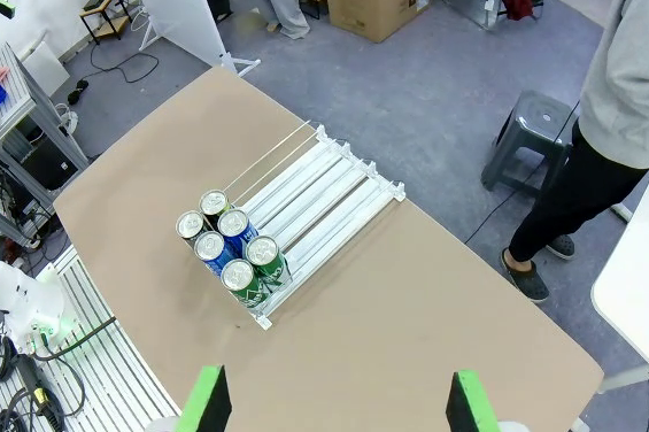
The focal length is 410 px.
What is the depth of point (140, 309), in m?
0.778
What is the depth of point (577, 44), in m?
2.175
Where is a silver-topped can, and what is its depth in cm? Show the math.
Pixel: (241, 280)
Edges: (233, 293), (254, 274)
Span in pixels = sqrt((254 - 233)**2 + (293 - 274)**2) = 28 px
Actual span ~ 4.5 cm
Distance = focal length * actual span / span in pixels = 410 * 4.5 / 28 = 65.9 cm
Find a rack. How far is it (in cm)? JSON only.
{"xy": [323, 200], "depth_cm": 82.0}
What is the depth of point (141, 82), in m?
2.308
